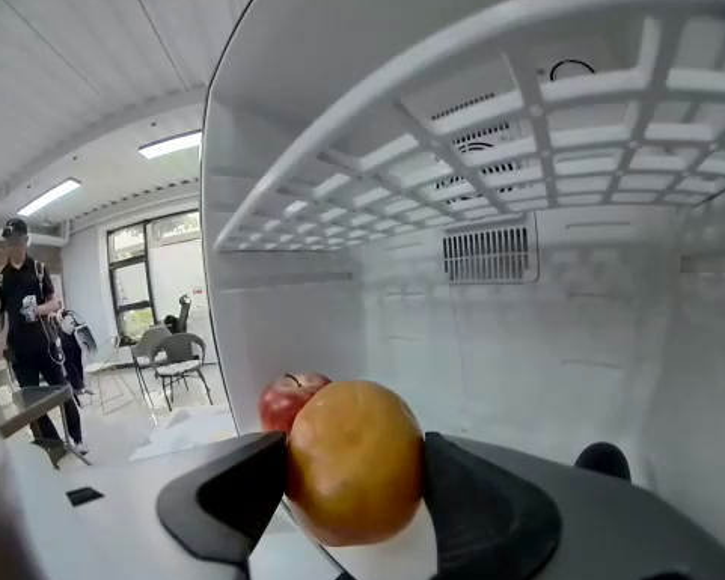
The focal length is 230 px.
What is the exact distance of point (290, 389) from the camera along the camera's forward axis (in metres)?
0.180

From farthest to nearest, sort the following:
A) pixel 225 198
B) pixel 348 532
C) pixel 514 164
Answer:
1. pixel 225 198
2. pixel 514 164
3. pixel 348 532

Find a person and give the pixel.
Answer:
[29,341]

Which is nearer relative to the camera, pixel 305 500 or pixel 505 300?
pixel 305 500

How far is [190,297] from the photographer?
307.7 cm

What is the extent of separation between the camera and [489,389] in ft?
0.692

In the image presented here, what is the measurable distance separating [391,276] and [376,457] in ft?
0.798

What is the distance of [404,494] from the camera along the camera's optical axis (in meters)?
0.067

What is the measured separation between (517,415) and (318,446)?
223 millimetres

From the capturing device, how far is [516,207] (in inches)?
5.34

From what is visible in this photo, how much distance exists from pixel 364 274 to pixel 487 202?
0.211 meters

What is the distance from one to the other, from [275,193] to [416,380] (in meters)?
0.263

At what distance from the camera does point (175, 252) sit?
3.074 m

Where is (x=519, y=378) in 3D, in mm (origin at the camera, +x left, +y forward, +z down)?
(-157, 191, 84)

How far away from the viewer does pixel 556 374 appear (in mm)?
165

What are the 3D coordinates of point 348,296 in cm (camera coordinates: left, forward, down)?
(1.9, 31.7, 0.8)

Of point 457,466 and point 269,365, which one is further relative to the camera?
point 269,365

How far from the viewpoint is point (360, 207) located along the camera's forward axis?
136 millimetres
